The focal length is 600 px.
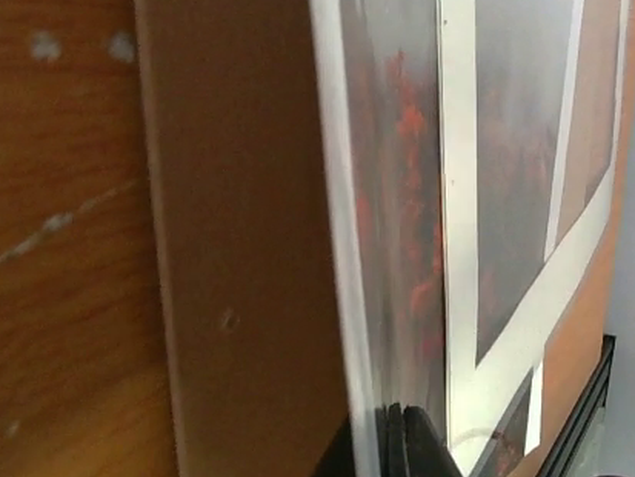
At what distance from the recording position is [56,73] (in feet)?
0.293

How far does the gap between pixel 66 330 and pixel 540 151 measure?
0.772ft

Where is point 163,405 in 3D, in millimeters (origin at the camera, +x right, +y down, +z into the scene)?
(-29, 31, 117)

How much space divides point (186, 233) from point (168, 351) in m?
0.023

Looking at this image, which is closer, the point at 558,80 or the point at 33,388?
the point at 33,388

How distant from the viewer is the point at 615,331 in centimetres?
56.7

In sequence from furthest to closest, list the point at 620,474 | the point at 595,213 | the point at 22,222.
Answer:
the point at 620,474 → the point at 595,213 → the point at 22,222

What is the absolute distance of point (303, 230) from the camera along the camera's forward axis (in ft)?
0.389

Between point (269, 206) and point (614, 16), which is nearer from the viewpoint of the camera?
point (269, 206)

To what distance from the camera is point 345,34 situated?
122mm

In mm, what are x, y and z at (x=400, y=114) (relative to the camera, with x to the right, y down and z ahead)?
(22, -32, 153)

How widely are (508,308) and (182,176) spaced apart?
7.99 inches

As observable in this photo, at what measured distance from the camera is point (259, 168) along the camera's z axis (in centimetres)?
11.1

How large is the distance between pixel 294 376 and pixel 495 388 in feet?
0.569

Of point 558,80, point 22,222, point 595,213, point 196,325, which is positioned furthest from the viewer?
point 595,213

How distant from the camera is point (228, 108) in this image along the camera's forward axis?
0.106 meters

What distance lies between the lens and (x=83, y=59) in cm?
9.2

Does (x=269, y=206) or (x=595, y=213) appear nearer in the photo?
(x=269, y=206)

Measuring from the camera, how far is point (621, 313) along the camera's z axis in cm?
55.9

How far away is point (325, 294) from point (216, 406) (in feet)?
0.099

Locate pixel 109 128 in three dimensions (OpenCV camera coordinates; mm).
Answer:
(-32, -17, 97)

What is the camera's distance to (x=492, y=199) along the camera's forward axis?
0.229 meters

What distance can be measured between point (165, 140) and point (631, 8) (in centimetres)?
42.1
